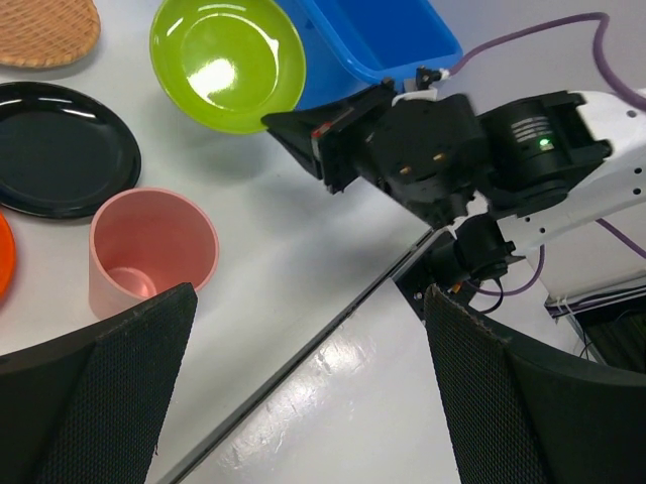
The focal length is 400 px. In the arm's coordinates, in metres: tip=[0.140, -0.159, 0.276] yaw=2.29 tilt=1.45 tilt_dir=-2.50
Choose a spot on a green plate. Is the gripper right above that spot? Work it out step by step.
Green plate: at (227, 57)
Where the gripper would land: (143, 394)
Offset right in the image ≈ -0.019 m, after correcting for the viewing angle (in raw pixels, the point is right of the landing spot)
Offset up in the image ≈ 0.298 m
Image right, in the arm's axes = (cos(yaw), sin(yaw)) = (cos(2.29), sin(2.29)) = (-0.659, 0.752)
Image up, in the arm's axes = (-sin(yaw), cos(yaw)) = (-0.752, -0.659)
Move = offset right × image right + offset up × image up = -0.019 × (-0.659, 0.752) + 0.298 × (-0.752, -0.659) = (-0.212, -0.211) m
Goal = tip + move = (0.140, -0.159) + (-0.212, -0.211) = (-0.072, -0.370) m
Distance to move = √((-0.212)² + (-0.211)²) = 0.299 m
Lined up (within 0.02 m)? 0.299 ≥ 0.02, so no
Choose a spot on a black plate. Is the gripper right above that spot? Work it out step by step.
Black plate: at (71, 155)
Where the gripper would land: (143, 394)
Offset right in the image ≈ -0.119 m
Offset up in the image ≈ 0.207 m
Image right, in the arm's axes = (cos(yaw), sin(yaw)) = (cos(2.29), sin(2.29)) = (-0.659, 0.752)
Image up, in the arm's axes = (-sin(yaw), cos(yaw)) = (-0.752, -0.659)
Move = offset right × image right + offset up × image up = -0.119 × (-0.659, 0.752) + 0.207 × (-0.752, -0.659) = (-0.077, -0.226) m
Goal = tip + move = (0.140, -0.159) + (-0.077, -0.226) = (0.063, -0.385) m
Distance to move = √((-0.077)² + (-0.226)²) = 0.239 m
Lined up (within 0.02 m)? 0.239 ≥ 0.02, so no
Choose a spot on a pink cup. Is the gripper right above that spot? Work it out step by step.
Pink cup: at (153, 241)
Where the gripper would land: (143, 394)
Offset right in the image ≈ -0.031 m, after correcting for the viewing angle (in raw pixels, the point is right of the landing spot)
Offset up in the image ≈ 0.111 m
Image right, in the arm's axes = (cos(yaw), sin(yaw)) = (cos(2.29), sin(2.29)) = (-0.659, 0.752)
Image up, in the arm's axes = (-sin(yaw), cos(yaw)) = (-0.752, -0.659)
Move = offset right × image right + offset up × image up = -0.031 × (-0.659, 0.752) + 0.111 × (-0.752, -0.659) = (-0.063, -0.096) m
Goal = tip + move = (0.140, -0.159) + (-0.063, -0.096) = (0.077, -0.255) m
Distance to move = √((-0.063)² + (-0.096)²) = 0.115 m
Lined up (within 0.02 m)? 0.115 ≥ 0.02, so no
